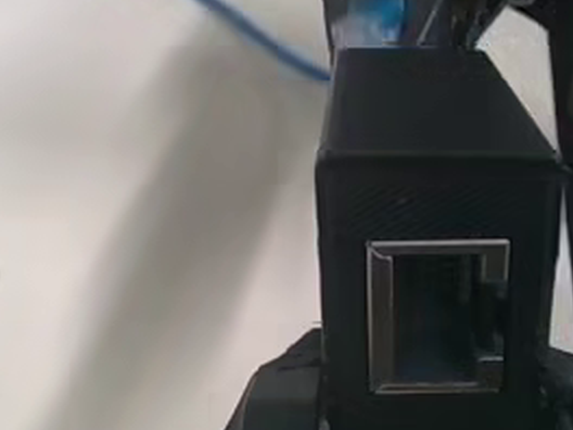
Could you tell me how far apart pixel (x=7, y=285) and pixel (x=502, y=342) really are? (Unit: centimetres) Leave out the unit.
18.7
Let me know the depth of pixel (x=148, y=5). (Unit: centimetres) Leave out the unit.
41.0
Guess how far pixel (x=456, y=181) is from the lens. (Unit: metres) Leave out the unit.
0.073
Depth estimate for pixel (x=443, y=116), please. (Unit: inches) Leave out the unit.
3.3
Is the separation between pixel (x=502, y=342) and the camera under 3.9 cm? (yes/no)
No.
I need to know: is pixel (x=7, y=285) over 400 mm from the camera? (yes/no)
No.
